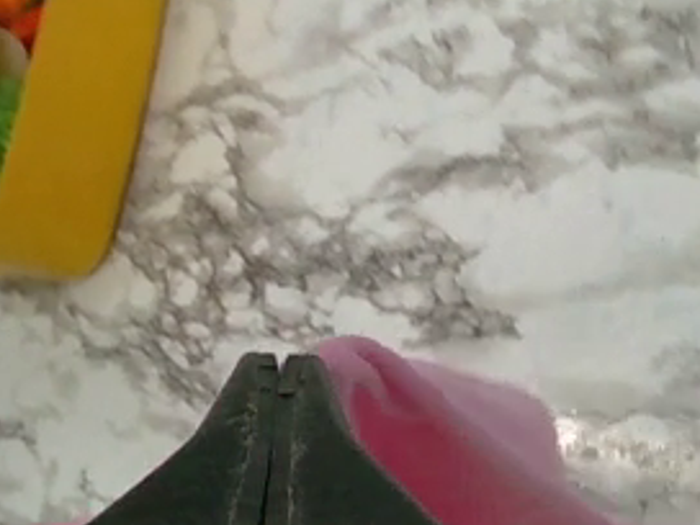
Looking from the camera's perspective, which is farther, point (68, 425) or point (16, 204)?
point (68, 425)

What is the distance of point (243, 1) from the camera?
744 millimetres

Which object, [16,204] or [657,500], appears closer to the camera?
[657,500]

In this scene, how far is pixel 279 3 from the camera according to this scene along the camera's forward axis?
2.361 feet

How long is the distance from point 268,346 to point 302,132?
0.472ft

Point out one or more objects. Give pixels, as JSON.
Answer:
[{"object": "cloth", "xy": [461, 441]}]

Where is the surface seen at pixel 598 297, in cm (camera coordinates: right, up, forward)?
(12.6, -1.7, 51.6)

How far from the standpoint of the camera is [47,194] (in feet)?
2.241

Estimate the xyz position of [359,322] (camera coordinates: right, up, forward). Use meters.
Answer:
(0.005, -0.035, 0.600)

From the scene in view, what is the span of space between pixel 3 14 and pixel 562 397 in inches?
21.20

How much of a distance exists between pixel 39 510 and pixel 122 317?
149 millimetres

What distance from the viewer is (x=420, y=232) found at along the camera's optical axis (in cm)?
59.2

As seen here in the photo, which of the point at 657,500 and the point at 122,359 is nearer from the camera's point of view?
the point at 657,500

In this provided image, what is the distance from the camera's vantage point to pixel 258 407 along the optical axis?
117 mm

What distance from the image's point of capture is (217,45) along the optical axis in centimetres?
74.7

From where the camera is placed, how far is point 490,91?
23.28 inches

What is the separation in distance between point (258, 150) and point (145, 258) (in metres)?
0.119

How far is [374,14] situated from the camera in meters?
0.662
